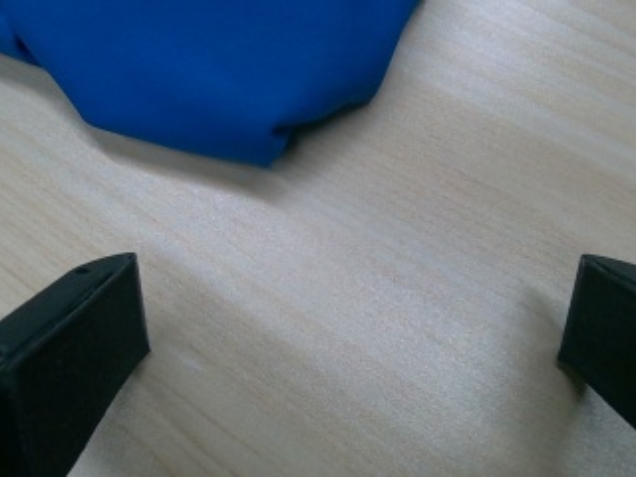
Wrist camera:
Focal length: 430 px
the spot at [406, 456] z distance from camera	0.089 m
depth reading for the spot at [380, 412]	0.092 m
distance between the spot at [406, 456] and the spot at [472, 24]	0.125 m
the spot at [565, 136] distance from the spot at [6, 70]	0.163 m
the spot at [414, 233] to the spot at [611, 68] dist	0.084 m
the spot at [414, 233] depth	0.108 m
sensor-to-spot at [472, 24] distance	0.136 m
measured depth of the spot at [6, 70]	0.126 m
